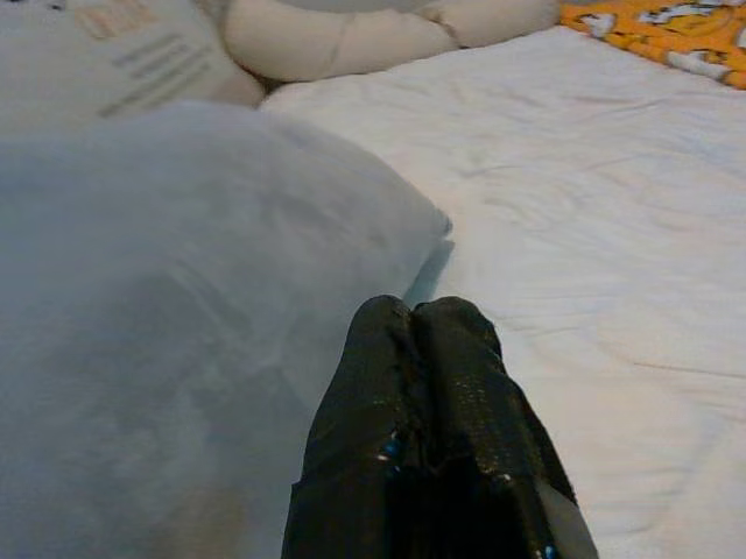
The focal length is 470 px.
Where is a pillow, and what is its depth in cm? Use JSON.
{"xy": [474, 22], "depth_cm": 101.5}
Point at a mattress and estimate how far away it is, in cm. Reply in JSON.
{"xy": [581, 162], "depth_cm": 51.3}
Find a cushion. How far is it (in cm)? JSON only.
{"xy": [82, 63], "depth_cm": 56.6}
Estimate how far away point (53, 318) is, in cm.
15.4
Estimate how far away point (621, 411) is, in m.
0.27
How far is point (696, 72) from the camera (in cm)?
65.0
